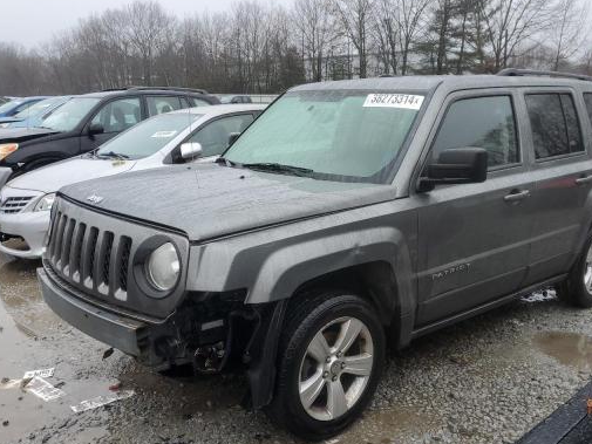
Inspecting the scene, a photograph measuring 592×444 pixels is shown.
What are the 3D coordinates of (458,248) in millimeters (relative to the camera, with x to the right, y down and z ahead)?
(1005, 166, 3491)

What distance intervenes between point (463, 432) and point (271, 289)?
1.46 metres

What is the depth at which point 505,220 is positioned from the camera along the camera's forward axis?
3.77m

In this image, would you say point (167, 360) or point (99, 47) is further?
point (99, 47)

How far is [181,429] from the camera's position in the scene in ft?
10.6

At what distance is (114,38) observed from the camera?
78.8 feet

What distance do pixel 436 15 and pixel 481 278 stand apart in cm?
4542

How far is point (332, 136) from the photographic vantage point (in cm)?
373

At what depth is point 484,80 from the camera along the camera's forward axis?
393cm

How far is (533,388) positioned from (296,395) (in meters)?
1.73

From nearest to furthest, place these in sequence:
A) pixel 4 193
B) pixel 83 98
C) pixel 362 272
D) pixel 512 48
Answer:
pixel 362 272
pixel 4 193
pixel 83 98
pixel 512 48

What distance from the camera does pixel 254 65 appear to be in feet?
65.7

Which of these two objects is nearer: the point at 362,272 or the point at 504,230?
the point at 362,272

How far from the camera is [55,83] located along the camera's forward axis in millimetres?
51057

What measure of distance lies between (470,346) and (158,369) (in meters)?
2.43

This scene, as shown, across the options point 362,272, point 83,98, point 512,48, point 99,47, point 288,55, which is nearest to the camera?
point 362,272

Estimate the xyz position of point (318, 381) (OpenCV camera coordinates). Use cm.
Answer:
(12, 83, 296)

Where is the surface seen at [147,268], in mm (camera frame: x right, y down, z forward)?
(-693, 220, 2709)

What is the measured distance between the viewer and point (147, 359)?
2.65m

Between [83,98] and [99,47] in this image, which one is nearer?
[83,98]

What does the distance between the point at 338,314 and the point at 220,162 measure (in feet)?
5.63

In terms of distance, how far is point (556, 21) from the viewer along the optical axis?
4513 cm

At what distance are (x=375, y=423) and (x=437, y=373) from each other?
2.56 feet
